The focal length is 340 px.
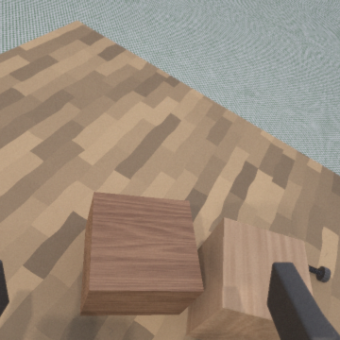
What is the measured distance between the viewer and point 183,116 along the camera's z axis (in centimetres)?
34.8

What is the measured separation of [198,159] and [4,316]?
0.20 metres

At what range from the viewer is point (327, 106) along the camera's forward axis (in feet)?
5.76

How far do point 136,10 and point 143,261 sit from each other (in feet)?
6.03

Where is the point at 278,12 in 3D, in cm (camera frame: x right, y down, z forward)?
(78.2, -113.7, 243.0)

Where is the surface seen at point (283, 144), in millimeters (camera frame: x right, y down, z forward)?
(126, -28, 371)

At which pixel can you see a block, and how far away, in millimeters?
[139, 257], 187 millimeters

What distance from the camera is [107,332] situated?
0.646ft

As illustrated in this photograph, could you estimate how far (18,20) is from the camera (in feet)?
4.58

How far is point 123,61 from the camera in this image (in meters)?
0.38

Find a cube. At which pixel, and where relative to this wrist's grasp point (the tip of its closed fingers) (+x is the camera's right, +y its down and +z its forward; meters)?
(240, 282), offset (0.050, 0.018, 0.054)

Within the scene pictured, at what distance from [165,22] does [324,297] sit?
1776 mm

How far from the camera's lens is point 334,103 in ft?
5.91

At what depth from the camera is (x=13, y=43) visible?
4.234ft

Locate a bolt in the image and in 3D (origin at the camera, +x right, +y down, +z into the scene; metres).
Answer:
[320,273], at (0.118, 0.081, 0.264)

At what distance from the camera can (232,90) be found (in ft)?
5.15

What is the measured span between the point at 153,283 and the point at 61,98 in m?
0.20
